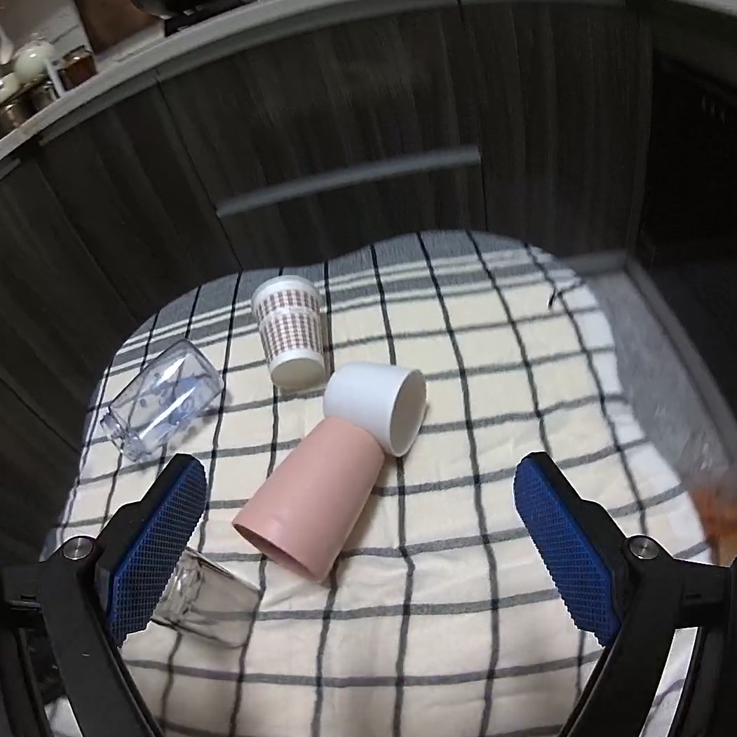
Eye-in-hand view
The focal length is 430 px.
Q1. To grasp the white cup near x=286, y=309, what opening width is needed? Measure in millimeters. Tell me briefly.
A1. Around 58 millimetres across.

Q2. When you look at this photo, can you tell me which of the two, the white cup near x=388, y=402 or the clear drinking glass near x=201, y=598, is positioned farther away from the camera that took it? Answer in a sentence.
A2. That's the white cup.

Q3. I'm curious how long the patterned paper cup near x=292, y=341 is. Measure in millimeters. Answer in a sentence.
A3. It comes to about 76 millimetres.

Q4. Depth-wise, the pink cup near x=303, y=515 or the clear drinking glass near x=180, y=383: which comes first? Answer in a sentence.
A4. The pink cup is nearer.

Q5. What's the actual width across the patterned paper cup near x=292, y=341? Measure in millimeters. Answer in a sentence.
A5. It's about 54 millimetres across.

